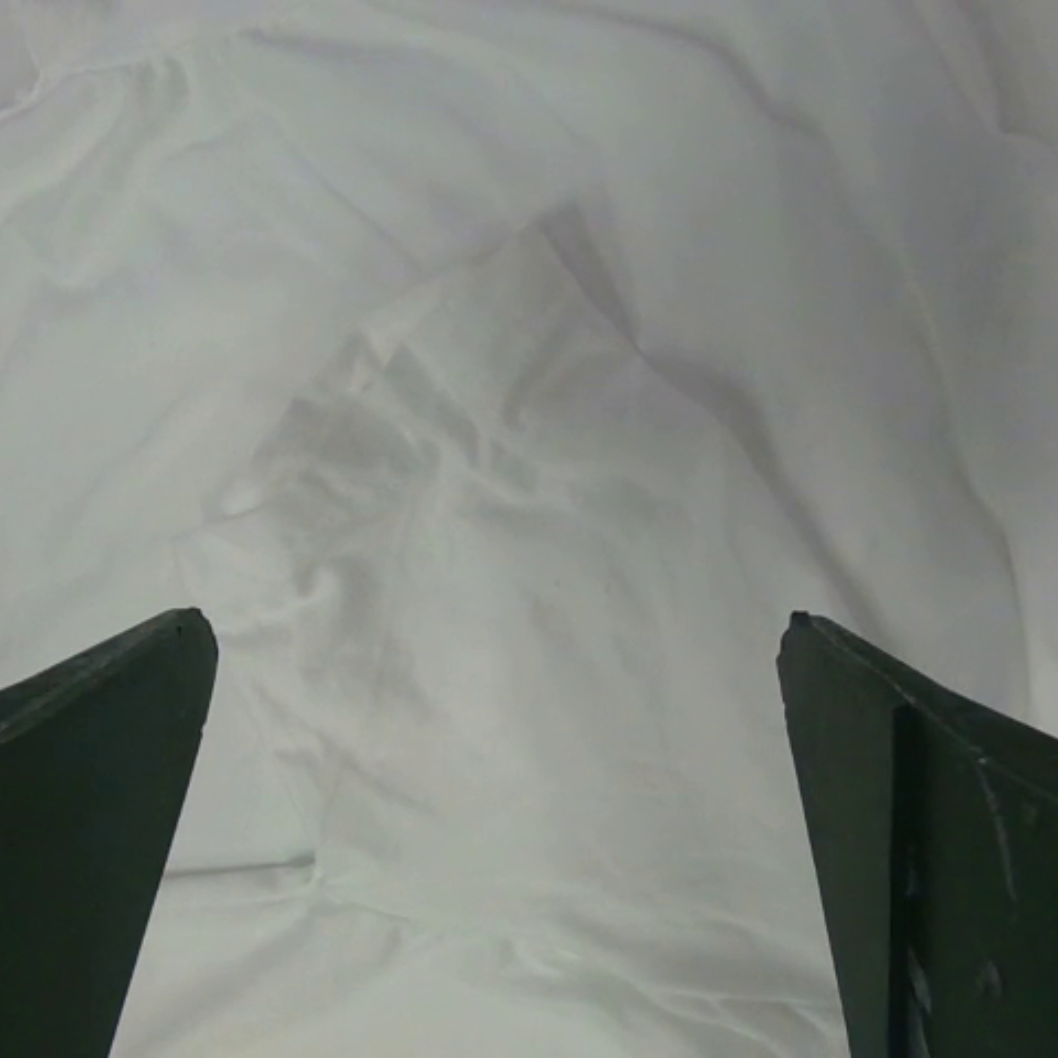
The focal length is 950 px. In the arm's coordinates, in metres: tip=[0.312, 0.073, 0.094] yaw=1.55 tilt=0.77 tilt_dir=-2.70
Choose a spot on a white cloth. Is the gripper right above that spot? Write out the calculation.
White cloth: pixel (501, 340)
Where the gripper would land: (637, 535)
Error right in the picture ≈ -0.034 m
Error up in the picture ≈ 0.044 m
Picture right, in the arm's axes = (cos(yaw), sin(yaw)) = (cos(1.55), sin(1.55)) = (0.021, 1.000)
Picture up, in the arm's axes = (-sin(yaw), cos(yaw)) = (-1.000, 0.021)
Move = error right * picture right + error up * picture up = -0.034 * (0.021, 1.000) + 0.044 * (-1.000, 0.021) = (-0.045, -0.033) m
New position = tip + move = (0.312, 0.073) + (-0.045, -0.033) = (0.267, 0.040) m
Distance to move = sqrt((-0.045)^2 + (-0.033)^2) = 0.056 m
Lined up (within 0.02 m)? 0.056 >= 0.02, so no
